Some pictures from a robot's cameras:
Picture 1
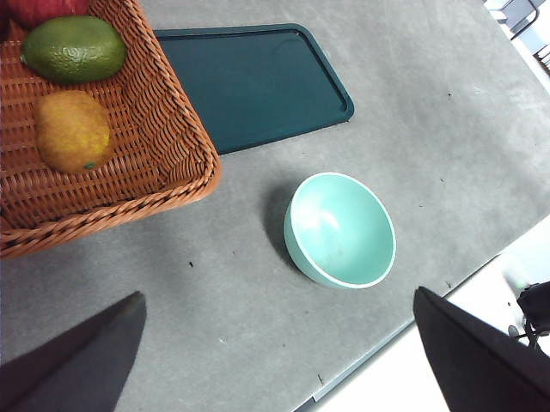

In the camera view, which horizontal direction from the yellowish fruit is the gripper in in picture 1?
right
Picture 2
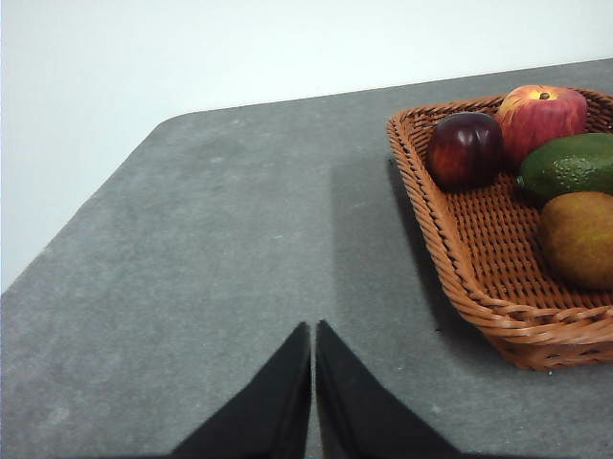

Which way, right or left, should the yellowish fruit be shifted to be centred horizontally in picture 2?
left
